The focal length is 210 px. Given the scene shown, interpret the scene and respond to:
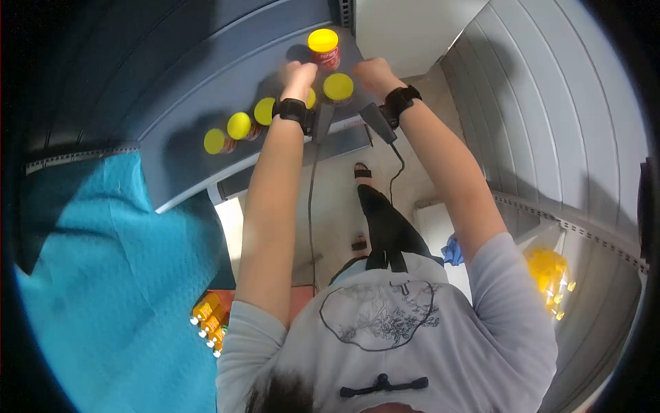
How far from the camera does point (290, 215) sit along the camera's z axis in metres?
0.27

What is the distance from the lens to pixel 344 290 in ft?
0.90

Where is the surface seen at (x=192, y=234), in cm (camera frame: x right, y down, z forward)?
(-64.0, 10.6, 79.9)

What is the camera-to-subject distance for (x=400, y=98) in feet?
0.87

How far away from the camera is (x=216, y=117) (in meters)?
0.52

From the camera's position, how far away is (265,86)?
48.2 cm

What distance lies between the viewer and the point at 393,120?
290 millimetres

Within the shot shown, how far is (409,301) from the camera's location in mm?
216

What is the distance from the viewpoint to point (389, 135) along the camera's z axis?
30.6 centimetres

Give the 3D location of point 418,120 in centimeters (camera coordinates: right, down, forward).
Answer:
(11.8, -12.5, 25.9)

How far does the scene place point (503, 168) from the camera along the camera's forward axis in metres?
0.77
